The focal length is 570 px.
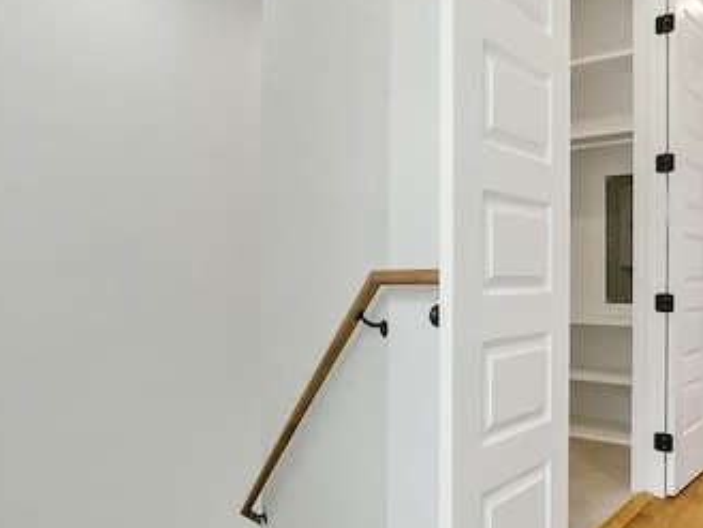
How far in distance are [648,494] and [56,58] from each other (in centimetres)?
367

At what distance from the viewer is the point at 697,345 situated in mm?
2694

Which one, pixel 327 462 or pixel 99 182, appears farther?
pixel 99 182

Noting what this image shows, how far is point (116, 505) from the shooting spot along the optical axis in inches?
129

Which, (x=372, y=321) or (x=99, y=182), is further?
(x=99, y=182)

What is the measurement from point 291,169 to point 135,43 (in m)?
1.64

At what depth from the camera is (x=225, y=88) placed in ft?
12.7

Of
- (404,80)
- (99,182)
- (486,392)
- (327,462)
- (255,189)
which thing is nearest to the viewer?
(486,392)

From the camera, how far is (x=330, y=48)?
2.27 metres

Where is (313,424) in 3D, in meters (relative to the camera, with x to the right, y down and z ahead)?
(-0.14, 0.66, 2.33)

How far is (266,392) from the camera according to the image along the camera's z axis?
261 centimetres

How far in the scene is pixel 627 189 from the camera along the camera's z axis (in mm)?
3592

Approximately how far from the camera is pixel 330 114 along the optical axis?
224 cm

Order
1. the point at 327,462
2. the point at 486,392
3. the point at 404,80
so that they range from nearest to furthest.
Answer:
the point at 486,392, the point at 404,80, the point at 327,462

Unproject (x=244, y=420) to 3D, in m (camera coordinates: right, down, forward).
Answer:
(-0.67, 1.04, 3.85)

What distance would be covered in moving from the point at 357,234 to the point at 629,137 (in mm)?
2295

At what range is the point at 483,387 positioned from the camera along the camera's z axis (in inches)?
53.3

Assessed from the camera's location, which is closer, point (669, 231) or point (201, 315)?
point (669, 231)

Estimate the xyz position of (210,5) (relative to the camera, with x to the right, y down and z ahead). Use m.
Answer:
(-0.85, -1.63, 3.86)

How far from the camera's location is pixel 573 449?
338 centimetres

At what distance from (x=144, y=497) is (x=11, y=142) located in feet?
6.56

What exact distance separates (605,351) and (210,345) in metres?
2.64

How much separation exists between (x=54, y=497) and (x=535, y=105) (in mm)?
2998
